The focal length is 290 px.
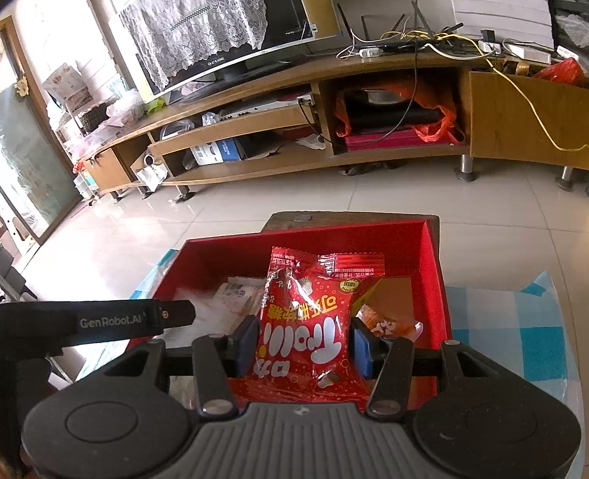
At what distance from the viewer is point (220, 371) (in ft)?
0.23

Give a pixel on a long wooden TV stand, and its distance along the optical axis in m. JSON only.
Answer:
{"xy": [336, 85], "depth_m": 0.727}

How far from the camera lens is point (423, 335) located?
22.6 centimetres

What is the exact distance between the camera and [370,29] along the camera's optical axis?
79.8cm

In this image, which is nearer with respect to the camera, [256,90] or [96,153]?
[256,90]

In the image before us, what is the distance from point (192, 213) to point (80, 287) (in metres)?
0.67

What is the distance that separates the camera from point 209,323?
25.1cm

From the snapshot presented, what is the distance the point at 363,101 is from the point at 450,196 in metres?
0.37

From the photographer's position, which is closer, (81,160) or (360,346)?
(360,346)

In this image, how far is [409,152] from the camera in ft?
2.38

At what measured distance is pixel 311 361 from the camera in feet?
0.39

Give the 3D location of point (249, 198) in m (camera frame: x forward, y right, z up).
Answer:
(1.034, -0.165, 0.149)

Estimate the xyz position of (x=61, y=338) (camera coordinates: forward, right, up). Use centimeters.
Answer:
(8.7, -10.1, -4.0)

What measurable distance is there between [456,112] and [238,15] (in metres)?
0.76

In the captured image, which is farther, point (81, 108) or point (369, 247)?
point (81, 108)

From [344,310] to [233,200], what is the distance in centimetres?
98.5

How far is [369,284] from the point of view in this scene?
0.452 ft

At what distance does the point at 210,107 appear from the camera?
79.1 centimetres
